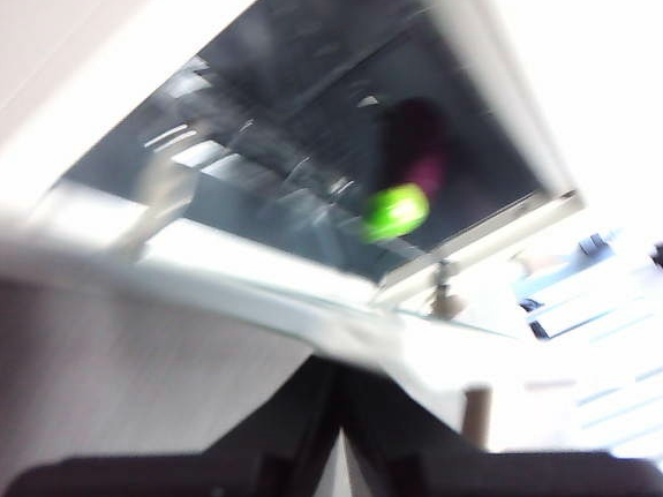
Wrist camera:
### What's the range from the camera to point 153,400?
9.9in

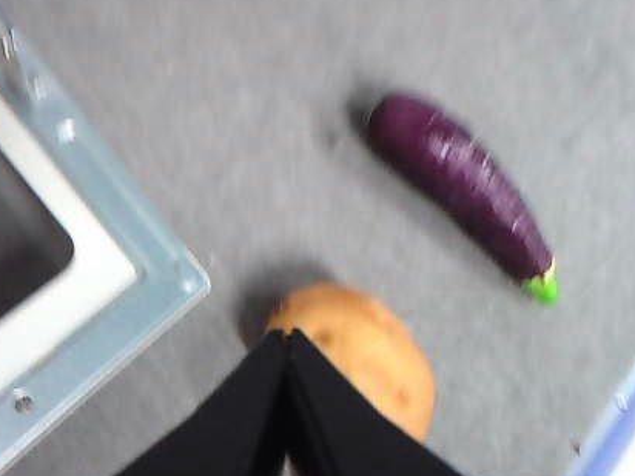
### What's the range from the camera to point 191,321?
13.6in

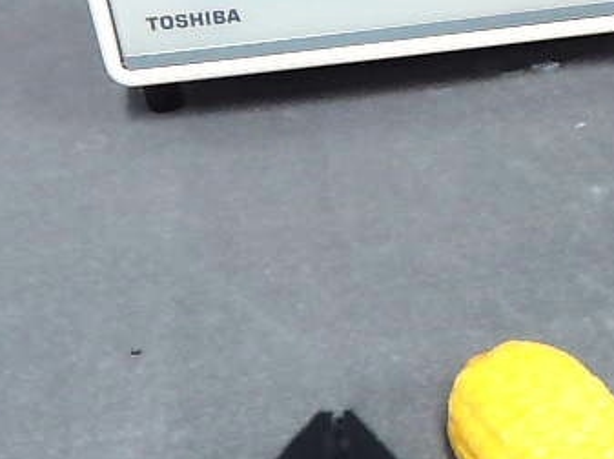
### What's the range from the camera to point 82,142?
16.2in

